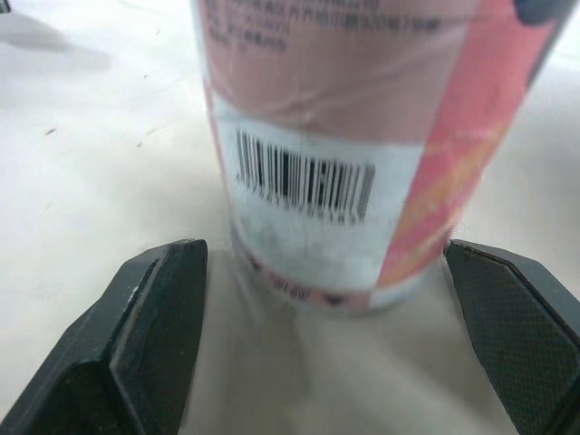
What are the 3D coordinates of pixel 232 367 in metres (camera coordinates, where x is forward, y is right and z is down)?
(0.088, -0.015, 0.037)

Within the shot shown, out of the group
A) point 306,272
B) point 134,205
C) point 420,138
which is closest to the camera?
point 420,138

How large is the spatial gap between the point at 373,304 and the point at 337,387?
0.022 metres

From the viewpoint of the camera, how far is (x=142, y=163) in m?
0.143

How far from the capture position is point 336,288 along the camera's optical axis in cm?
8.0

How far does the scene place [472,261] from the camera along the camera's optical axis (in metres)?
0.083

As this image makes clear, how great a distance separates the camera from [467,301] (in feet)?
0.275

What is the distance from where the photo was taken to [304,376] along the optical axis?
0.285 ft

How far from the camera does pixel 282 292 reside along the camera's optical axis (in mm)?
94

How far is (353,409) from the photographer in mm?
82

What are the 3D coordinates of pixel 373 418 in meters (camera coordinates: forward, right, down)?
(0.081, 0.019, 0.046)

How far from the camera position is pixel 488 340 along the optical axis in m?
0.078

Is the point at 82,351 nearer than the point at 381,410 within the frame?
Yes

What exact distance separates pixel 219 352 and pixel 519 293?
0.069 meters

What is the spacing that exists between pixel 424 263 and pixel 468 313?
0.015 meters

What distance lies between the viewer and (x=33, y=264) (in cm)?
10.9

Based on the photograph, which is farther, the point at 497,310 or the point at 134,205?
the point at 134,205

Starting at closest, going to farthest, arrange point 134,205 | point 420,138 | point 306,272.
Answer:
point 420,138
point 306,272
point 134,205

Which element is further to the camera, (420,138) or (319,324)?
(319,324)

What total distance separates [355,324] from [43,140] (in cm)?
15.2

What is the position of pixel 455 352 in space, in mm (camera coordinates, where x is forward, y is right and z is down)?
(91, 43, 35)

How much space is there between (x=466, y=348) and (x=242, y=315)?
2.35 inches
